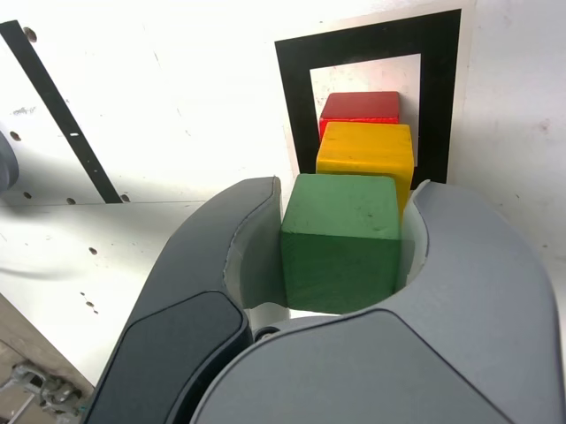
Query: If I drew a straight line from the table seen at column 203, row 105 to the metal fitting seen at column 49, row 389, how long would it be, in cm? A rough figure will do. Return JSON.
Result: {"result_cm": 339}
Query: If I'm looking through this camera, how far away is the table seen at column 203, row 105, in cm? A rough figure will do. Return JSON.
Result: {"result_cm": 23}
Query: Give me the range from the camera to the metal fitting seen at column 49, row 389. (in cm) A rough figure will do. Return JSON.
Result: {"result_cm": 271}
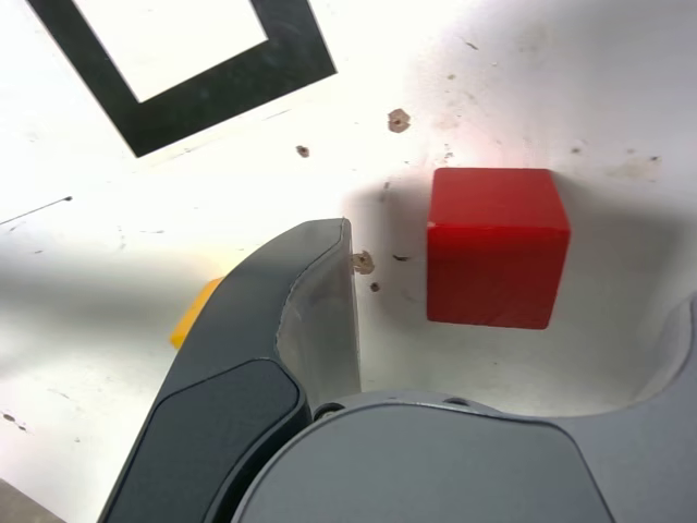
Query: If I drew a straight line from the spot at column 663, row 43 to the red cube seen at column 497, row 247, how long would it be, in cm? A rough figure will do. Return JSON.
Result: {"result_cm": 7}
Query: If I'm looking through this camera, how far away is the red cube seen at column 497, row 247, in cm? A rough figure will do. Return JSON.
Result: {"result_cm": 12}
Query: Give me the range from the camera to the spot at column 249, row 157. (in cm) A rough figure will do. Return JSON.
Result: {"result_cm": 17}
